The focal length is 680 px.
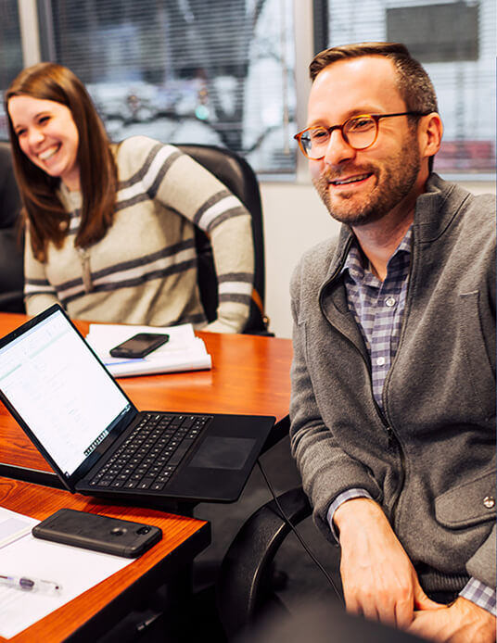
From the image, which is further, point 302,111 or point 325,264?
point 302,111

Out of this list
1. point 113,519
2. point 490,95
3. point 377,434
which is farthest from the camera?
point 490,95

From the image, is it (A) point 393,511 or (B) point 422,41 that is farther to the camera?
(B) point 422,41

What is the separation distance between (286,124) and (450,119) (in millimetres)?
719

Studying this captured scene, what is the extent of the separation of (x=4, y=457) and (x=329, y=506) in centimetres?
54

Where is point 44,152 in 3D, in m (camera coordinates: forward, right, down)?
(1.99, -0.59, -0.49)

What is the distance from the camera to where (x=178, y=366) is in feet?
4.79

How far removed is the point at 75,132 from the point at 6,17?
2043mm

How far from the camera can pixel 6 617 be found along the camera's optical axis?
2.39 ft

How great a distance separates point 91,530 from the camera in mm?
868

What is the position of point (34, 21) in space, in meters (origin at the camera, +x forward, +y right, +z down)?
(3.48, -1.09, -1.53)

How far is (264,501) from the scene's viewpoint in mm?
2191

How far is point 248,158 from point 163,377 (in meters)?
1.95

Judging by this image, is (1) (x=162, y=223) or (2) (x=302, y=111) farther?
(2) (x=302, y=111)

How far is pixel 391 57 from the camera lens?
1.11 m

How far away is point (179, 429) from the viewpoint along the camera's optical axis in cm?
114

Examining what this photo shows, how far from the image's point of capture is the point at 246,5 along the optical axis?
2971 mm

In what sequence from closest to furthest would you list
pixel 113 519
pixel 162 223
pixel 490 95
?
pixel 113 519 → pixel 162 223 → pixel 490 95

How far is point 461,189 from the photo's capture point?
42.3 inches

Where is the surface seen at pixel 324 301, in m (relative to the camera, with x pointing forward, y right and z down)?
(1.14, 0.13, -0.03)

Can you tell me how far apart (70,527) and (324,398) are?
45 cm

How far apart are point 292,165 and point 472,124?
0.79 meters

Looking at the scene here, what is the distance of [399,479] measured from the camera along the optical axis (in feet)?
3.48
